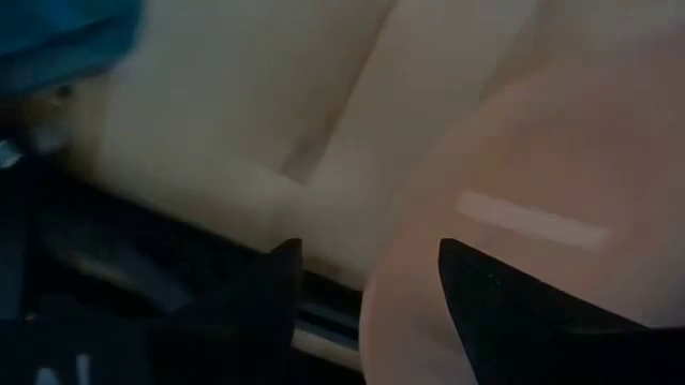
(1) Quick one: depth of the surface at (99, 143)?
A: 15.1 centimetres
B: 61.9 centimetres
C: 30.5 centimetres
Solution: A
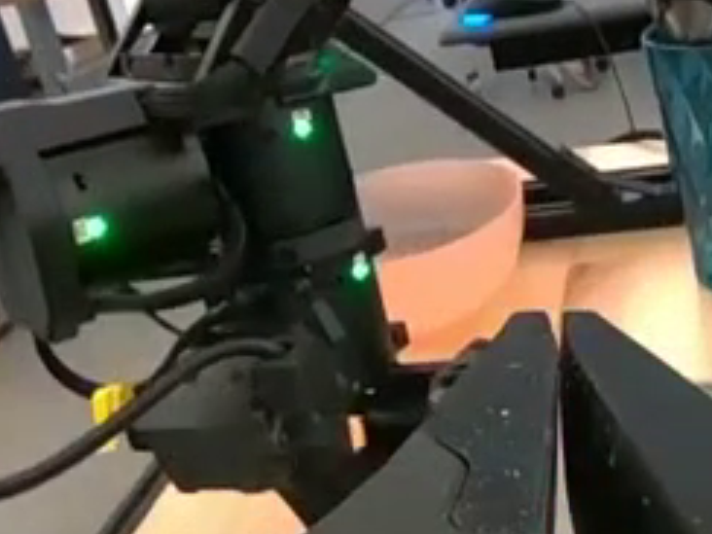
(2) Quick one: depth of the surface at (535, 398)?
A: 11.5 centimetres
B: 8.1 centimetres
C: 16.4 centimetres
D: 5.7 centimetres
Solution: B
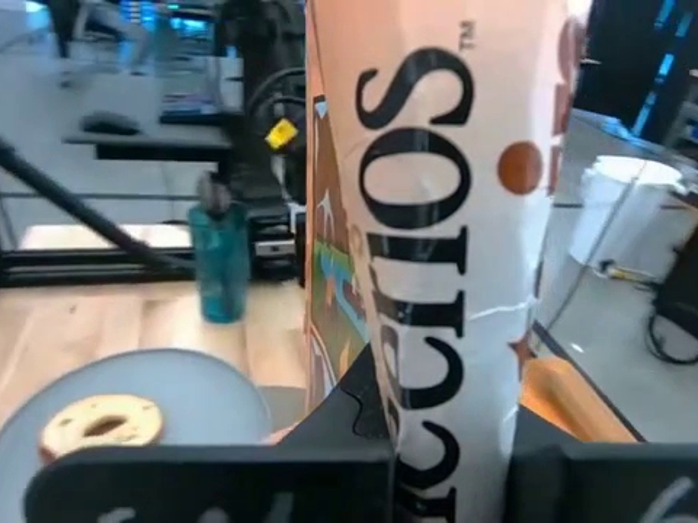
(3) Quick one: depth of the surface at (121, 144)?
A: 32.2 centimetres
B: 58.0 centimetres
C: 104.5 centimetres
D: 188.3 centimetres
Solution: C
